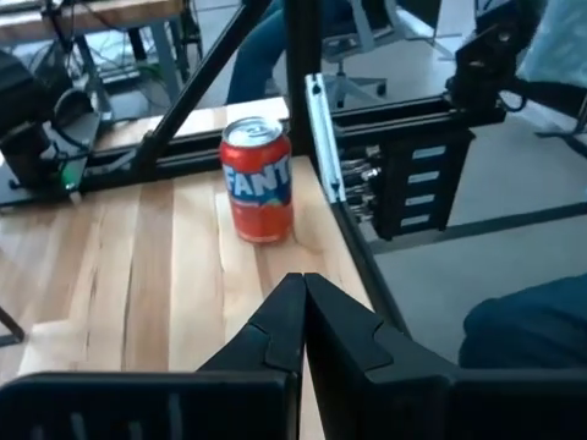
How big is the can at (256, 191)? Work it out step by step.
True size ≈ 12.7 cm
Edge pixels: (254, 117), (258, 242)
Size in the image = sqrt((258 - 254)^2 + (242 - 117)^2) = 125 px
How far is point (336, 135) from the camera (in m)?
0.540
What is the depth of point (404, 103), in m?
0.589
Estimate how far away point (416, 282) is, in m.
1.443
